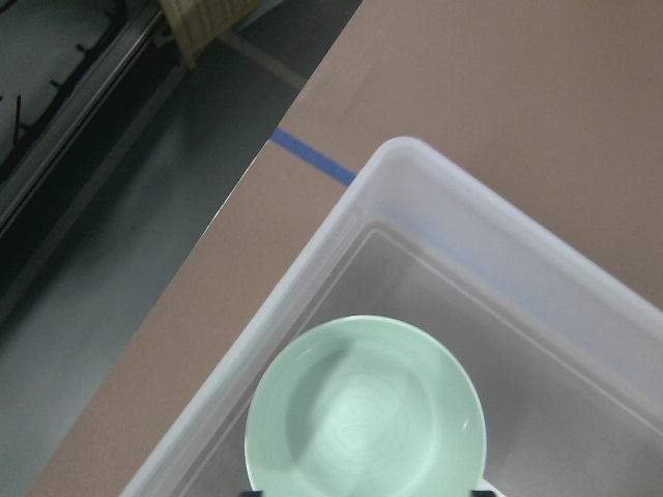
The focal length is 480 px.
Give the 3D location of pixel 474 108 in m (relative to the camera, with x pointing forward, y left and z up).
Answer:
(0.344, -0.102, 0.102)

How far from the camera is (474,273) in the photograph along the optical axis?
315 mm

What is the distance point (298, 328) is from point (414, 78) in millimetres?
196

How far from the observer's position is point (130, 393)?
293mm

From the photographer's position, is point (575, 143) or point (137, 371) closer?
point (137, 371)

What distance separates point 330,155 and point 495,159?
0.377 feet

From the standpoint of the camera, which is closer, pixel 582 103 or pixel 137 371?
pixel 137 371

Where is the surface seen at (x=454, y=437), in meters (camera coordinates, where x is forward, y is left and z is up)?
(0.282, -0.071, -0.109)

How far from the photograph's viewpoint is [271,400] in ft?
0.926

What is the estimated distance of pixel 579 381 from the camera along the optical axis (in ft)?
0.996

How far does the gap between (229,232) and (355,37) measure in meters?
0.171

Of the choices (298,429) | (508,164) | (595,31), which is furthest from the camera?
(595,31)

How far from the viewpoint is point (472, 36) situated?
35.7 cm

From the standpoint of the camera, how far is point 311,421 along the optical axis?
0.293 metres

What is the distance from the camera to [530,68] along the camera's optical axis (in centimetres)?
35.3

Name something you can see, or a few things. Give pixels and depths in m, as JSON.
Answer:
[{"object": "pale green bowl", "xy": [364, 413], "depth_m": 0.295}]

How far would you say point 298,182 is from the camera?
327mm

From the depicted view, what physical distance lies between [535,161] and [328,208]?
0.149m
